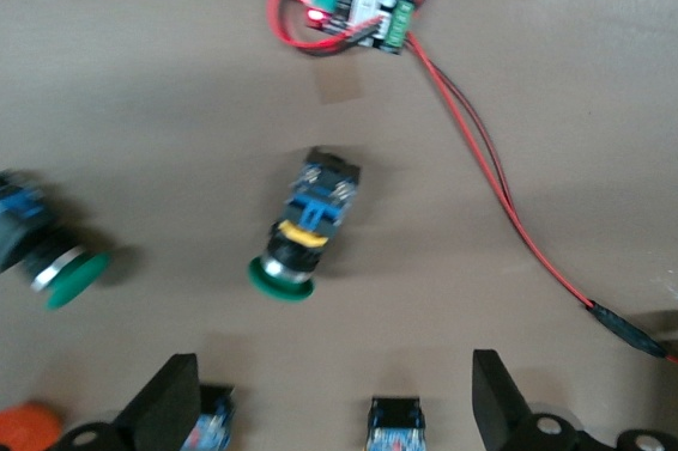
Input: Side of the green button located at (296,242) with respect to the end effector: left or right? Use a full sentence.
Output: To grasp the green button located at (296,242), the jaws have to slide left.
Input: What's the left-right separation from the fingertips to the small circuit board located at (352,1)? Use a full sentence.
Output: The horizontal offset in the image from the tool tip to the small circuit board located at (352,1) is 0.3 cm to the right.
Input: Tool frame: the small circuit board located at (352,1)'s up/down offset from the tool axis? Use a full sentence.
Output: In the wrist view, the vertical jog that puts the tool tip in line with the small circuit board located at (352,1) is 14.5 cm up.
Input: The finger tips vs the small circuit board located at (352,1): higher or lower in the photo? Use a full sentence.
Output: The finger tips are lower in the photo.
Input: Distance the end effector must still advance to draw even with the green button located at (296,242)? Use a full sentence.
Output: Along where the gripper points, the separation between its tips and the green button located at (296,242) is 7.6 cm.
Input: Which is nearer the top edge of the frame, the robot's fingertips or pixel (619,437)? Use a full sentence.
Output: The robot's fingertips are closer to the top edge than pixel (619,437).
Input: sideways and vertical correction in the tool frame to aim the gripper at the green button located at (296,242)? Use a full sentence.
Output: The sideways and vertical offset from the gripper's axis to the green button located at (296,242) is 2.6 cm to the left and 2.7 cm up.
